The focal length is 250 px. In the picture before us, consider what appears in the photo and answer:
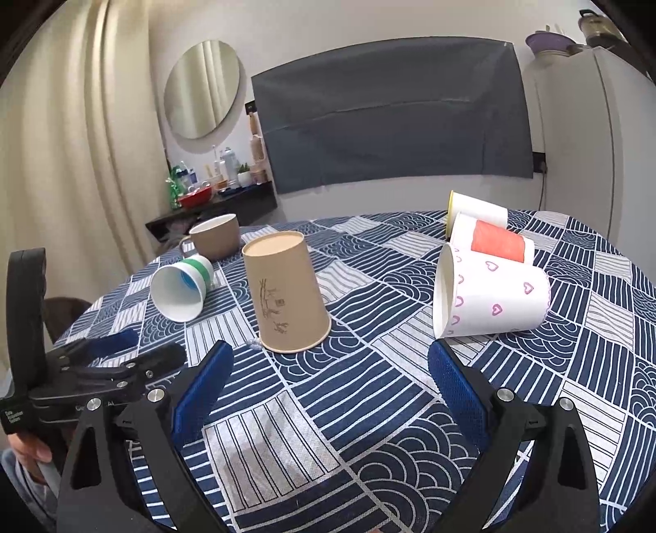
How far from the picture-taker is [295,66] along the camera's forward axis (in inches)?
31.93

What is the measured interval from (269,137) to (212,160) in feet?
1.154

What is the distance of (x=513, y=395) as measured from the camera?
6.1 centimetres

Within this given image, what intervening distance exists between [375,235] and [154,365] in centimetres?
37.3

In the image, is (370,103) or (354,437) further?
(370,103)

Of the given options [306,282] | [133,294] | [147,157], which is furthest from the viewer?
[147,157]

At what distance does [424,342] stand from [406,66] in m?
1.026

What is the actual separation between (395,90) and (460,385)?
1038mm

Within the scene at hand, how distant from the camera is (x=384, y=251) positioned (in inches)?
13.85

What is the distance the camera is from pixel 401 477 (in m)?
0.099

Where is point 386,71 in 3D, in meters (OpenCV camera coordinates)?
(0.233, -0.790, 0.732)

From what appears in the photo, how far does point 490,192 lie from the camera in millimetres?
834

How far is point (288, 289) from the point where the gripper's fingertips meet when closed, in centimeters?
7.0

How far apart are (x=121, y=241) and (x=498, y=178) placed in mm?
1727

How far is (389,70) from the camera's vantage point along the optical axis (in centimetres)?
72.4

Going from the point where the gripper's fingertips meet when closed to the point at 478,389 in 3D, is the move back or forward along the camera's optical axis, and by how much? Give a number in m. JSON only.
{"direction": "back", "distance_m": 0.059}

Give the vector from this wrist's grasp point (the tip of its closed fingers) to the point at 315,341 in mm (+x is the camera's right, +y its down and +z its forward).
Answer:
(-10, 22, 81)

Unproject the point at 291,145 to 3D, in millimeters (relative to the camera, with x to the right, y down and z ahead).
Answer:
(-153, -562, 1002)

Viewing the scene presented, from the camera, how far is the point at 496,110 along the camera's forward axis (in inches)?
26.09

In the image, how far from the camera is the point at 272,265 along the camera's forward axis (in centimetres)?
17.9

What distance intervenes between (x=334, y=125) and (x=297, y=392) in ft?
3.323

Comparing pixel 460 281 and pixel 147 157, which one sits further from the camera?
pixel 147 157

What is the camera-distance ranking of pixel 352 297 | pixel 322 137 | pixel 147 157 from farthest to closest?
pixel 147 157, pixel 322 137, pixel 352 297

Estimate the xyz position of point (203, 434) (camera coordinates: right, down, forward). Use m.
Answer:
(-0.089, 0.116, 0.139)

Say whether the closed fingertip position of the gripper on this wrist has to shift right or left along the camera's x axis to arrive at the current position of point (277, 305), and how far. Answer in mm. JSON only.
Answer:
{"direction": "left", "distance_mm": 38}

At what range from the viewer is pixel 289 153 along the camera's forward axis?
1.023m

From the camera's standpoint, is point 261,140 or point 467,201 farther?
point 261,140
